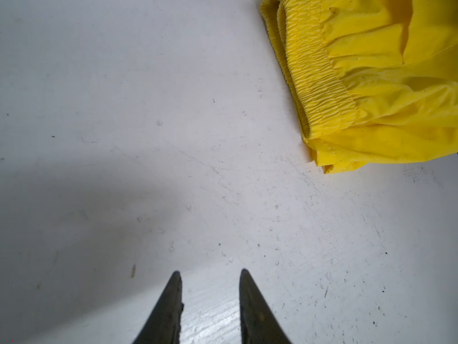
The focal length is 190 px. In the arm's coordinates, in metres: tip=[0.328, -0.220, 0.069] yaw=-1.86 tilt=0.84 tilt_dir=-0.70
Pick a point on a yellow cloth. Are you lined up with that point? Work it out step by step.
Yellow cloth: pixel (383, 63)
Spot straight below the gripper: (176, 261)
Error right in the picture ≈ 0.220 m
Error up in the picture ≈ 0.195 m
Picture right, in the arm's axes = (cos(yaw), sin(yaw)) = (cos(-1.86), sin(-1.86)) = (-0.285, -0.958)
Picture up, in the arm's axes = (-sin(yaw), cos(yaw)) = (0.958, -0.285)
Move = error right × picture right + error up × picture up = 0.220 × (-0.285, -0.958) + 0.195 × (0.958, -0.285) = (0.124, -0.266) m
Goal = tip + move = (0.328, -0.220) + (0.124, -0.266) = (0.452, -0.486) m
Length of the move = √(0.124² + (-0.266)²) = 0.293 m
Lined up (within 0.02 m)? 0.293 ≥ 0.02, so no
